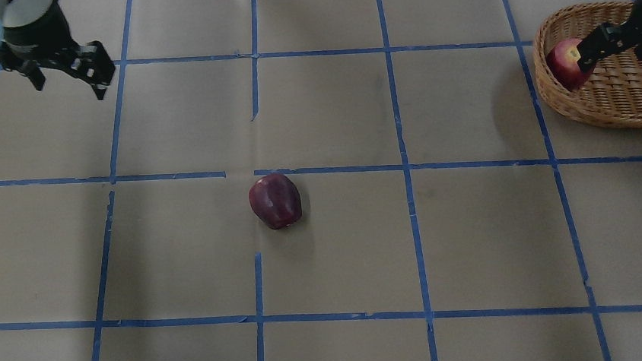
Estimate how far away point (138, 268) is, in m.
0.830
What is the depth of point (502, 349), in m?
0.748
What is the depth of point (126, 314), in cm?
79.7
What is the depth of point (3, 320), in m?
0.804
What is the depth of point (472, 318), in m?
0.768
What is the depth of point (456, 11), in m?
0.996
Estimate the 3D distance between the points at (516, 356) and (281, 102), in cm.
53.6
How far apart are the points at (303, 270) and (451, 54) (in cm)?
48.3
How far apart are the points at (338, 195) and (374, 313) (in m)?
0.193
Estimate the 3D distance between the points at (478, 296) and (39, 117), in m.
0.783
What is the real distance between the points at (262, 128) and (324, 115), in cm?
11.0
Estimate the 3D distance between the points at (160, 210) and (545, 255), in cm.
59.9
